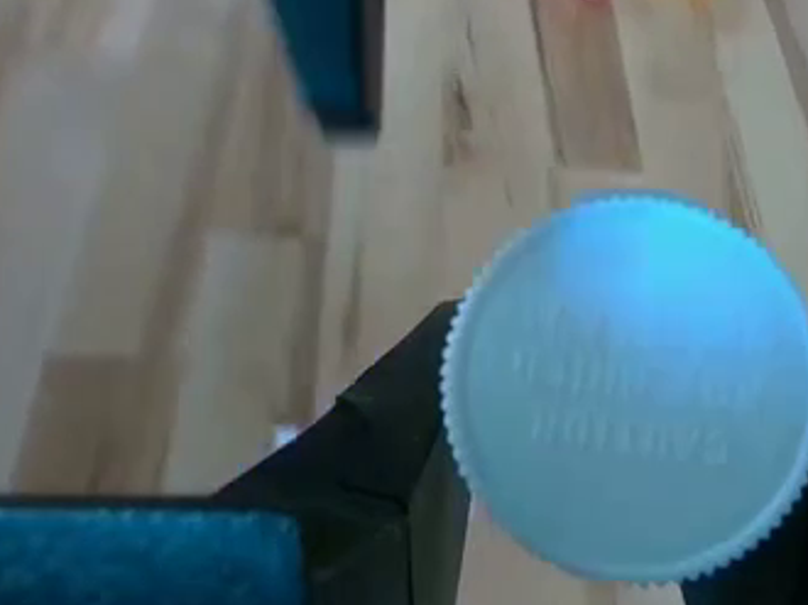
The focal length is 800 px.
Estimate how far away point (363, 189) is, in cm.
31.5
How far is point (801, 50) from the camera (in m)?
0.408
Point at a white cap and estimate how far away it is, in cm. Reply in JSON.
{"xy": [635, 366], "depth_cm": 6.2}
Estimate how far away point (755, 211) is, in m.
0.343
